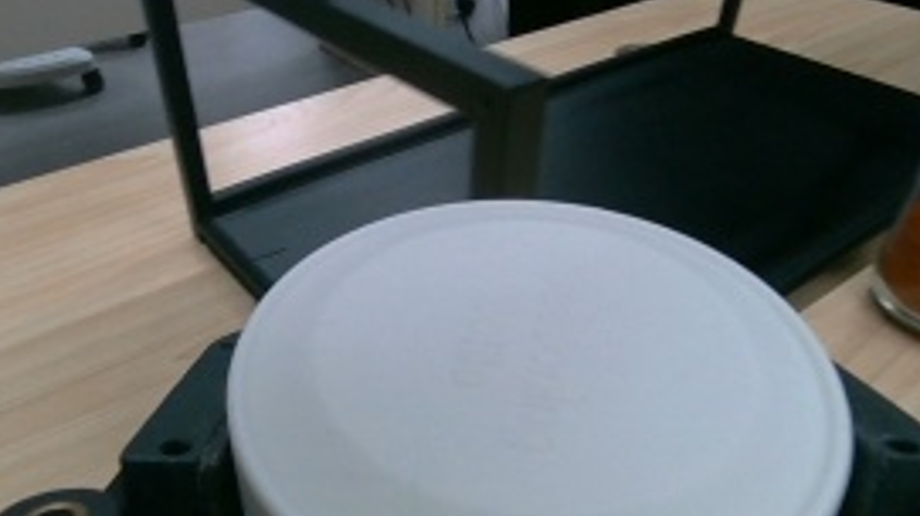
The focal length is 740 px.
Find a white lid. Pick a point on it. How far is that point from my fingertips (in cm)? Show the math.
Where the fingertips would meet: at (483, 379), depth ≈ 11.4 cm
White lid: at (544, 415), depth ≈ 6.7 cm
Forward = object depth - fingertip depth = 6.7 - 11.4 = -4.7 cm
Right of the fingertips ≈ 0.2 cm
Down from the fingertips ≈ 0.0 cm
Straight-line distance = √(forward² + right² + down²) = √((-4.7)² + 0.2² + 0.0²) = 4.7 cm
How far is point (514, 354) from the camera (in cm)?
7.3
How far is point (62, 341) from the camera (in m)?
0.330
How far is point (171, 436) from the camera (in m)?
0.075
